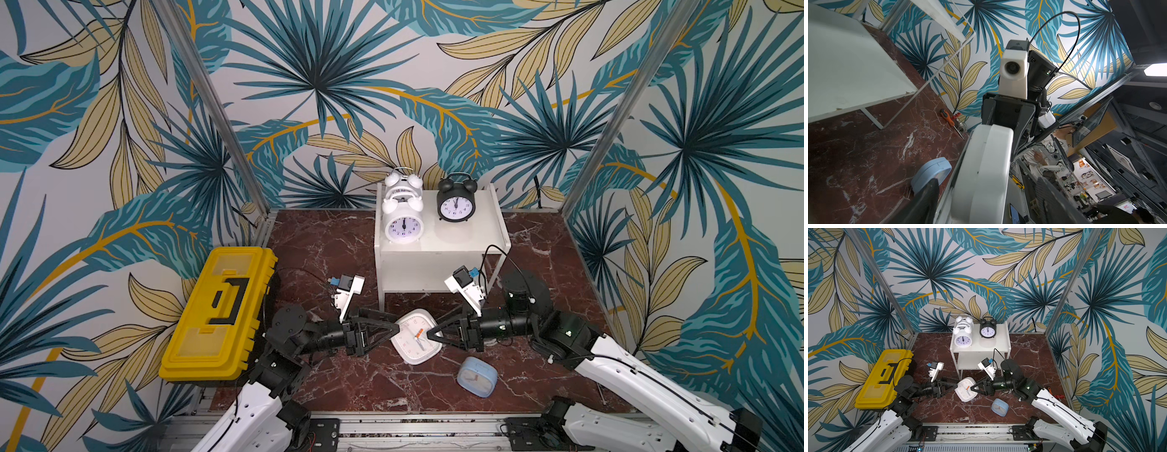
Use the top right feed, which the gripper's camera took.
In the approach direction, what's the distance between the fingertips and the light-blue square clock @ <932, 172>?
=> Approx. 153 millimeters
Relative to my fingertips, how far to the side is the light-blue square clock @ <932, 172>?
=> Left 137 millimeters
